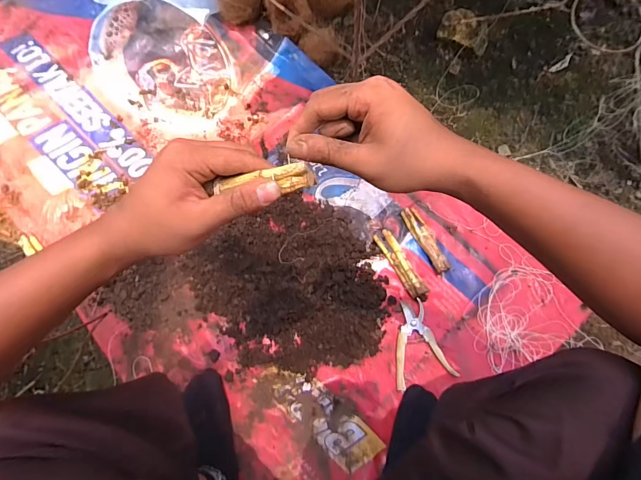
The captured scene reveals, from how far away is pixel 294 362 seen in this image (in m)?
0.699

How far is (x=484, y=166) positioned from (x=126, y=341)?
70.9cm

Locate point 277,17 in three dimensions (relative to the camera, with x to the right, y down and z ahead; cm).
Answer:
(-10.0, -51.6, 88.6)

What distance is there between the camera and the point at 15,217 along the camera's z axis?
0.811 meters

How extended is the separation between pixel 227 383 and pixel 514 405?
0.518m

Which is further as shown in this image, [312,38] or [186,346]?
[312,38]

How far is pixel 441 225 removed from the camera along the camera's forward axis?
2.545 ft

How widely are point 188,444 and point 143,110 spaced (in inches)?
29.14

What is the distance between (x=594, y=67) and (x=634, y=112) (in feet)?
0.812

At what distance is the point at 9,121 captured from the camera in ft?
2.948

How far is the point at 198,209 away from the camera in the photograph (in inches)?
10.45

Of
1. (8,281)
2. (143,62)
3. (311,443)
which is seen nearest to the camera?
(8,281)

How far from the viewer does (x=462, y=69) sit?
2.941ft

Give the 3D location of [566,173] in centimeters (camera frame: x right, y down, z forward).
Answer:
(51.3, -13.9, 79.5)

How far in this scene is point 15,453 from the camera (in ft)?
0.858

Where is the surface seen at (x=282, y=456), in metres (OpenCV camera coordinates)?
(-0.065, 0.374, 0.660)

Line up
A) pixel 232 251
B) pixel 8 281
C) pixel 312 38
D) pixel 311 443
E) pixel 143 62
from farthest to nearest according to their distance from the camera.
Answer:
1. pixel 143 62
2. pixel 312 38
3. pixel 232 251
4. pixel 311 443
5. pixel 8 281

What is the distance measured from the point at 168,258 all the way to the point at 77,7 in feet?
2.520

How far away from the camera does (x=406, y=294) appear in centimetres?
73.6

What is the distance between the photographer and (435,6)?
3.101 feet

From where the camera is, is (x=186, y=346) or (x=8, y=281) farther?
(x=186, y=346)

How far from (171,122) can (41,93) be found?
33.8 centimetres

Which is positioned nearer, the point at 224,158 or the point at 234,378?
the point at 224,158
